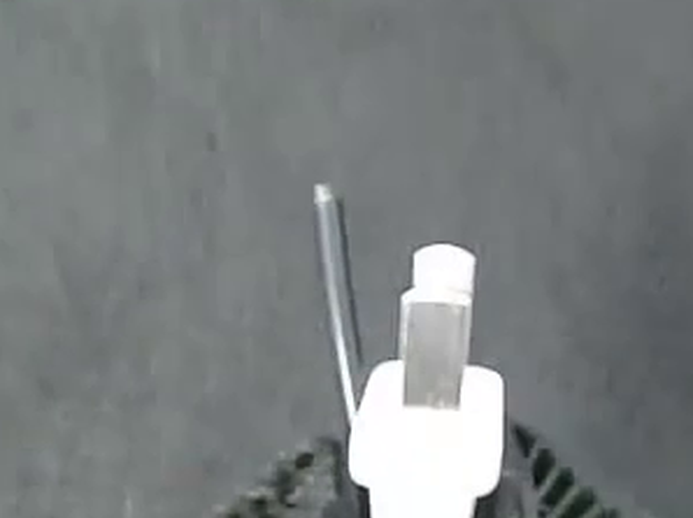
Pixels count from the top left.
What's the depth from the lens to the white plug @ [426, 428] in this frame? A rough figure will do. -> 115 mm.
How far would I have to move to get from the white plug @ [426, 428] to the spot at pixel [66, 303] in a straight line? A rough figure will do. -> 95 mm.
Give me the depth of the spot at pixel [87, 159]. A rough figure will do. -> 192 mm.
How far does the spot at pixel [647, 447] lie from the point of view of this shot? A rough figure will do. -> 173 mm.
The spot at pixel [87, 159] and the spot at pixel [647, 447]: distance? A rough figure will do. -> 109 mm.
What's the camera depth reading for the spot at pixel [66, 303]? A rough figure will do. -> 191 mm.
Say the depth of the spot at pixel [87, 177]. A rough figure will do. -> 192 mm.
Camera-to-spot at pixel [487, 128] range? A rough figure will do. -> 182 mm.
